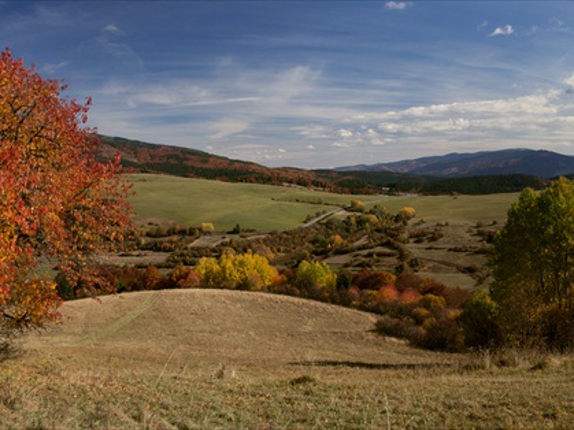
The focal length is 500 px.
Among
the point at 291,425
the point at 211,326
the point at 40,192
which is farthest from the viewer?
the point at 211,326

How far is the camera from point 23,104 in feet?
62.5

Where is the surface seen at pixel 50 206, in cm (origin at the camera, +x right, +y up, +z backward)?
(-745, 28, -1540)

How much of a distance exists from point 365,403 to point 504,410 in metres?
3.30

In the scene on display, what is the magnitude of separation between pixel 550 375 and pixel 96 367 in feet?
58.2

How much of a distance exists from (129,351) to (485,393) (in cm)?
2332

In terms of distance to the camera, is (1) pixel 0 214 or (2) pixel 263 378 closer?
(1) pixel 0 214

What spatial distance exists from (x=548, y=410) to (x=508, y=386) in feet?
10.1

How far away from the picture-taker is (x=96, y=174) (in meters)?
18.2

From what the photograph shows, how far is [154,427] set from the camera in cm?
879

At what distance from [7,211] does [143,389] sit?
603 cm

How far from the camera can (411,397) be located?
13.3 metres

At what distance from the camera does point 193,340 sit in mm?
36454

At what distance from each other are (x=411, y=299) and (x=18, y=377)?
47487 mm

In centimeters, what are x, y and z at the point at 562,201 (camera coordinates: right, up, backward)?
(1934, 91, -3523)

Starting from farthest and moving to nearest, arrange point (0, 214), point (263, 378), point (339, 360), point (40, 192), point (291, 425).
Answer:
point (339, 360) → point (263, 378) → point (40, 192) → point (0, 214) → point (291, 425)

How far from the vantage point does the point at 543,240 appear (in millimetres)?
35705

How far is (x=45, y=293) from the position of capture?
60.0ft

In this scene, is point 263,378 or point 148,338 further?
point 148,338

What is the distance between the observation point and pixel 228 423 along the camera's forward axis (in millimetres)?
10537

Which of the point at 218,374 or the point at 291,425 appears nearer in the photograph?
the point at 291,425

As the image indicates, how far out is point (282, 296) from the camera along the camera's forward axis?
5059 cm

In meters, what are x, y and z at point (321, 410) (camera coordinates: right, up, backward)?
(0.85, -4.86, -12.34)
